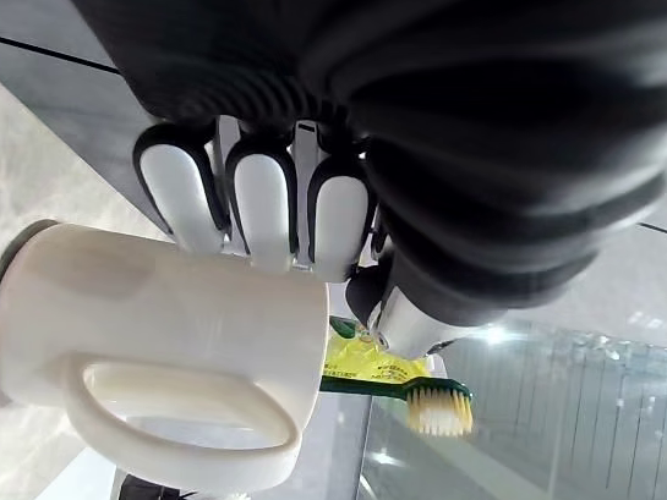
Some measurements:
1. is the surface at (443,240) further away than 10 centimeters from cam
Nope
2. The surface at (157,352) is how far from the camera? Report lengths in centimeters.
12.7
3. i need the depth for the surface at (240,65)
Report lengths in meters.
0.068
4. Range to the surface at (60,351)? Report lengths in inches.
4.9
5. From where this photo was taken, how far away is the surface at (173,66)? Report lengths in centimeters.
6.9
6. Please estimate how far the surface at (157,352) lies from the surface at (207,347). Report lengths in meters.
0.017
